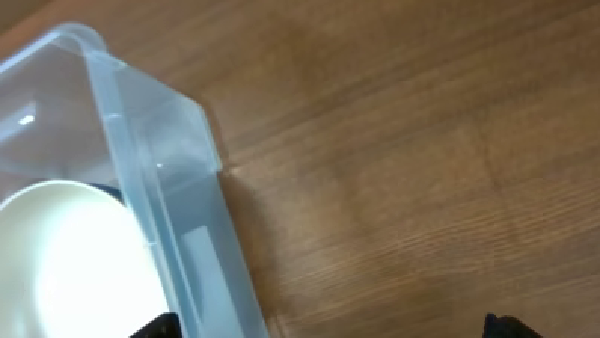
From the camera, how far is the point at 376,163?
Looks like 36.9 cm.

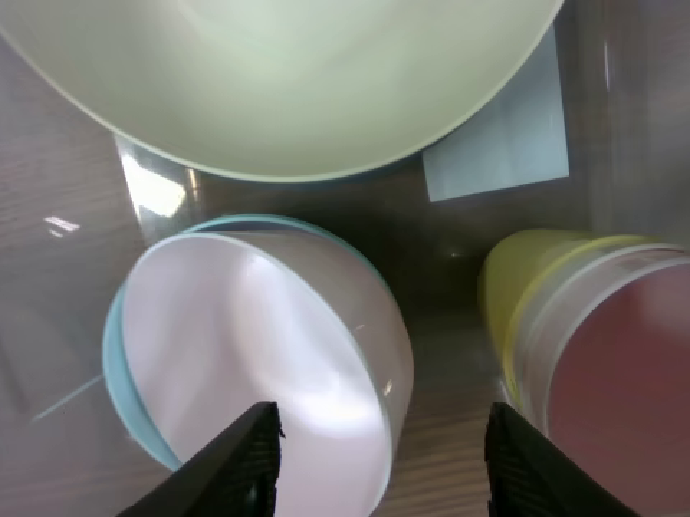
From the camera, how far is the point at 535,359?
Looks like 13.0 cm.

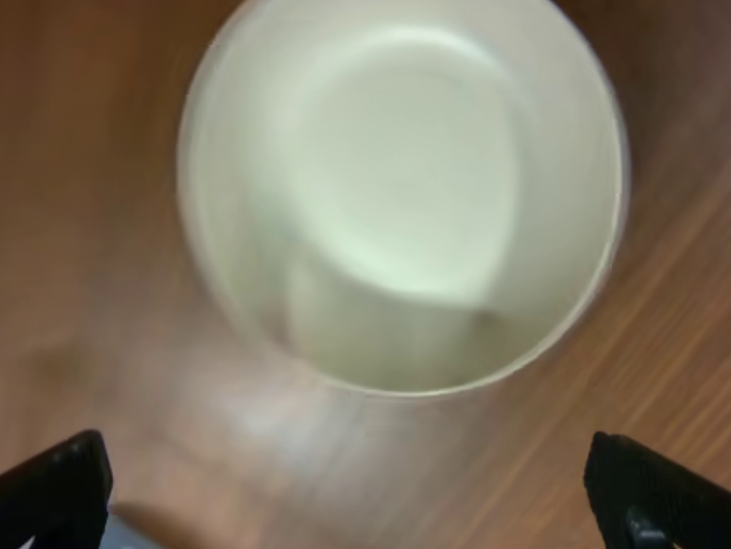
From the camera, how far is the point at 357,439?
Looks like 32.6 cm.

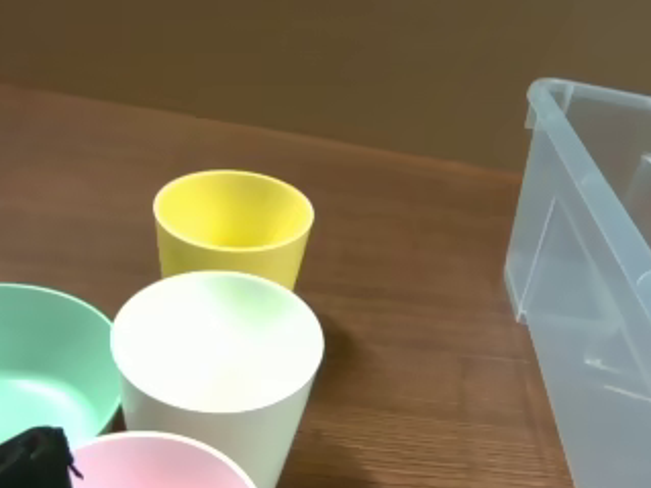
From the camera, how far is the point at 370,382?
Looks like 35.8 cm.

